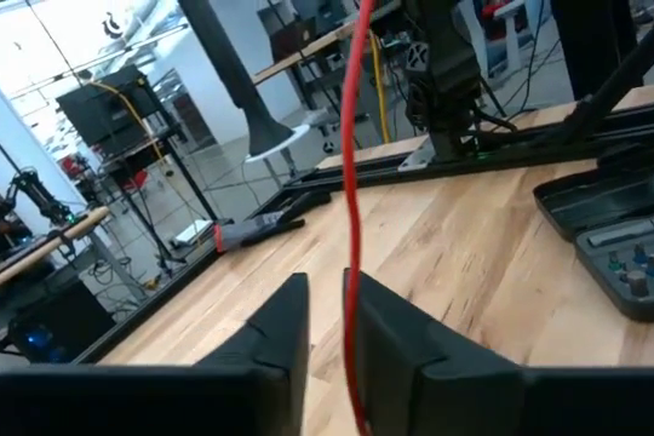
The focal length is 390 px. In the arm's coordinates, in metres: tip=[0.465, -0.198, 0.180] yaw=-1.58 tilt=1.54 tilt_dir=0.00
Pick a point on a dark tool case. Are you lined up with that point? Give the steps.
Dark tool case: at (603, 205)
Spot straight below the gripper: below the picture
Offset right in the picture ≈ 0.225 m
Offset up in the picture ≈ 0.231 m
Picture right, in the arm's axes = (cos(yaw), sin(yaw)) = (cos(-1.58), sin(-1.58)) = (-0.009, -1.000)
Picture up, in the arm's axes = (-sin(yaw), cos(yaw)) = (1.000, -0.009)
Move = offset right · picture right + offset up · picture up = 0.225 · (-0.009, -1.000) + 0.231 · (1.000, -0.009) = (0.229, -0.227) m
Target = tip + move = (0.465, -0.198) + (0.229, -0.227) = (0.694, -0.425) m
Distance to move = √(0.229² + (-0.227)²) = 0.322 m
Lined up (within 0.02 m)? 0.322 ≥ 0.02, so no
